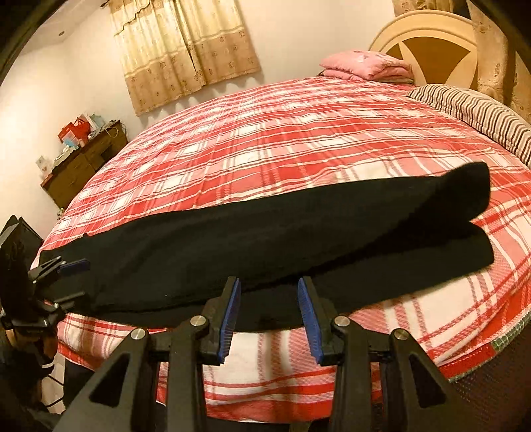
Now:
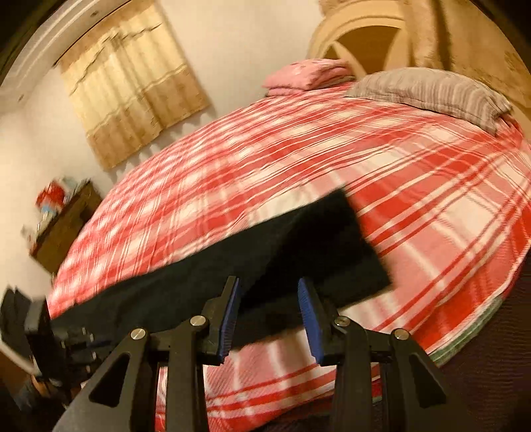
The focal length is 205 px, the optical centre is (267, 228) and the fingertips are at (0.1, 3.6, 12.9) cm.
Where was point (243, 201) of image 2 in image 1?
[320, 160]
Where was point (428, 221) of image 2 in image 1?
[503, 224]
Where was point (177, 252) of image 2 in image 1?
[236, 194]
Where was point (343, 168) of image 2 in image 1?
[424, 158]
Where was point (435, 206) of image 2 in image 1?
[506, 215]
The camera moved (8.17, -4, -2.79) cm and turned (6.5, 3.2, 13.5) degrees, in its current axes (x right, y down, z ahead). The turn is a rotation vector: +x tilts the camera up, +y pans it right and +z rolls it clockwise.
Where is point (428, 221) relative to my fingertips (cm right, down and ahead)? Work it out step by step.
Same point in image 1: (503, 224)
Lens distortion: too large to triangulate
Estimated depth ≈ 13.8 cm
Right of the camera ≈ 14.1 cm
Down from the camera ≈ -0.7 cm
Offset = (right, down, depth) - fingertips = (14.1, -0.7, 13.8) - (0.1, 3.6, 12.9) = (14.0, -4.3, 0.9) cm
Between the fingers? no
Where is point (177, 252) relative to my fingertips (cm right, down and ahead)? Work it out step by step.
Same point in image 1: (236, 194)
Lens distortion: too large to triangulate
Estimated depth ≈ 30.9 cm
Right of the camera ≈ -14.7 cm
Down from the camera ≈ 3.8 cm
Offset = (right, down, depth) - fingertips = (-14.7, 3.8, 30.9) - (0.1, 3.6, 12.9) = (-14.8, 0.2, 18.0) cm
Between the fingers? no
